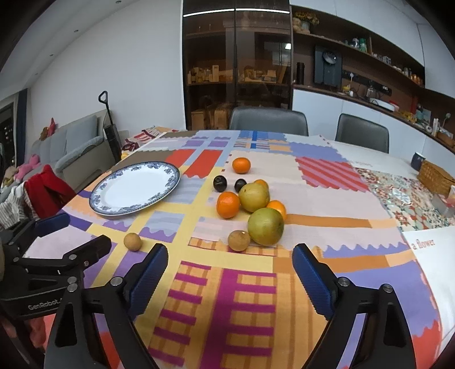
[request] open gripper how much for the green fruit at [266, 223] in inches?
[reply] ~1.8 in
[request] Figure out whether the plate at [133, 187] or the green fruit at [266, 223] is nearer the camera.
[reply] The green fruit
